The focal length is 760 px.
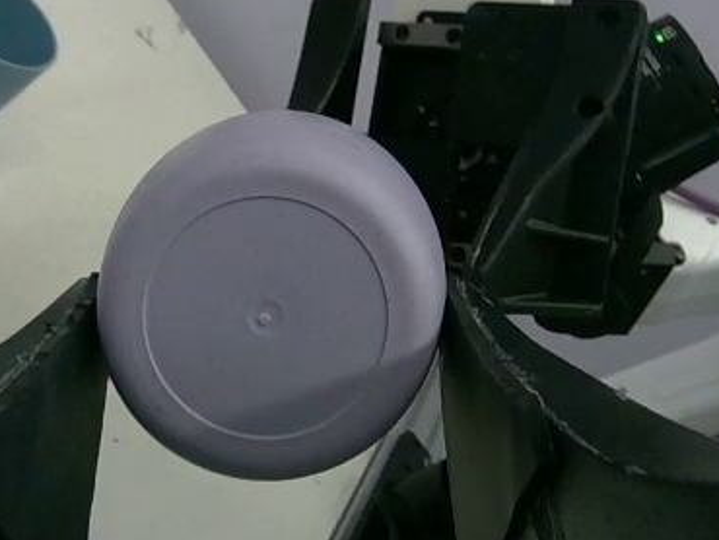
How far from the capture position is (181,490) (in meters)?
0.477

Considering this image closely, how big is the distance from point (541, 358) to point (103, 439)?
39.5cm

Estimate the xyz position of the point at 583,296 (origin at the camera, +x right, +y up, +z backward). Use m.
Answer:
(0.070, -0.008, -0.243)

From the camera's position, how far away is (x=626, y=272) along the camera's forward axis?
0.370 metres

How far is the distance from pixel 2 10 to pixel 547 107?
352 millimetres

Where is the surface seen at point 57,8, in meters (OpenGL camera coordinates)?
(-0.267, 0.230, -0.638)

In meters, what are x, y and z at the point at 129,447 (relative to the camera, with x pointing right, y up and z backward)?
(-0.140, -0.107, -0.460)

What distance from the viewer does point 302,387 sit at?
12.5cm

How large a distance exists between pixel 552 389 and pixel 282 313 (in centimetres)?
4.7

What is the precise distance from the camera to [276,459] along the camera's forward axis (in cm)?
12.8

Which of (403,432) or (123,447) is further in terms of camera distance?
(403,432)

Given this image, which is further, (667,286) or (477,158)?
(667,286)

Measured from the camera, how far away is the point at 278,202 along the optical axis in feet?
0.392

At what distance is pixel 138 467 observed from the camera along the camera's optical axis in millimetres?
457

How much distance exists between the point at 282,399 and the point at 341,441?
0.041 feet

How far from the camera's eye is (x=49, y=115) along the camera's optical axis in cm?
55.5

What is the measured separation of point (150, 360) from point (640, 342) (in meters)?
0.801

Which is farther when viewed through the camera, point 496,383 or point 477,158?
point 477,158

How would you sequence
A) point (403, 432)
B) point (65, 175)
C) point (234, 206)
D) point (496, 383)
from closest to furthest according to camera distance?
point (496, 383) → point (234, 206) → point (65, 175) → point (403, 432)

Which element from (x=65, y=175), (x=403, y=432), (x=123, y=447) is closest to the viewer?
(x=123, y=447)

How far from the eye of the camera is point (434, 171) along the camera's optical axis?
27.0cm

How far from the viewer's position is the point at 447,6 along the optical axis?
281mm

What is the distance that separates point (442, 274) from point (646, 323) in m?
0.304
